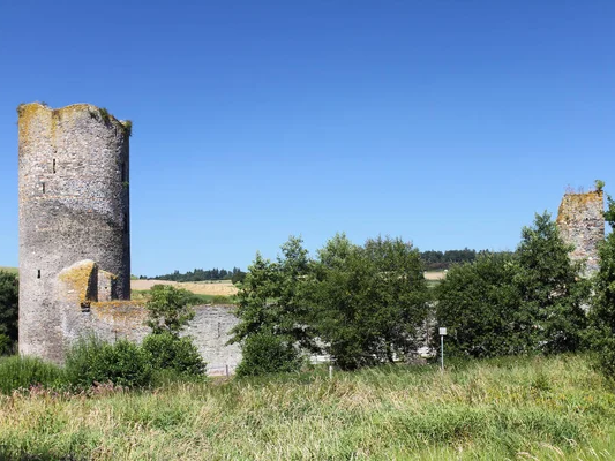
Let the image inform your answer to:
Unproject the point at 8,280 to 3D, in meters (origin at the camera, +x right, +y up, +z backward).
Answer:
(-19.34, -3.25, -43.83)

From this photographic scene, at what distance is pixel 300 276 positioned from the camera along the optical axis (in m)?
30.2

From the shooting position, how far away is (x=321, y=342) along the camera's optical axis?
25166 millimetres

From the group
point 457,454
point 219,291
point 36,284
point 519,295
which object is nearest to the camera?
point 457,454

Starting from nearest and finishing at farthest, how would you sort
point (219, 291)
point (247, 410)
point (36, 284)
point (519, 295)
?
point (247, 410), point (519, 295), point (36, 284), point (219, 291)

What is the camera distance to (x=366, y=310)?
69.5 ft

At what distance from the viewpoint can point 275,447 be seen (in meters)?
8.99

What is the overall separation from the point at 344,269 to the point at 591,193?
8.69 m

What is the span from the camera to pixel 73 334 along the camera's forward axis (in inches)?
958

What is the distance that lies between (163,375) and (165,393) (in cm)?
440

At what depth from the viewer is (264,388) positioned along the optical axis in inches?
543

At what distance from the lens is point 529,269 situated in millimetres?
20727

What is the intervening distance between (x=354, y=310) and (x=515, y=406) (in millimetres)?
10433

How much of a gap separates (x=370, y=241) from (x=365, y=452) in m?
19.7

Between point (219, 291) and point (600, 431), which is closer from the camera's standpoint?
point (600, 431)

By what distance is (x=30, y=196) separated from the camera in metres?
25.3

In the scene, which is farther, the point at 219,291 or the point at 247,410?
the point at 219,291

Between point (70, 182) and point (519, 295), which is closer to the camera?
point (519, 295)

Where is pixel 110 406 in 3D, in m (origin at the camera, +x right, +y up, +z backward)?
(-3.53, -3.15, -12.07)

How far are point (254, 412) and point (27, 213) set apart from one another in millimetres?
17132

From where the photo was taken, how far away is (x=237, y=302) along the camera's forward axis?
24196 millimetres

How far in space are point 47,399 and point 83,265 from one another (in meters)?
12.4

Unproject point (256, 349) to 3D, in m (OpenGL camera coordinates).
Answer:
(-1.54, -3.63, -20.44)
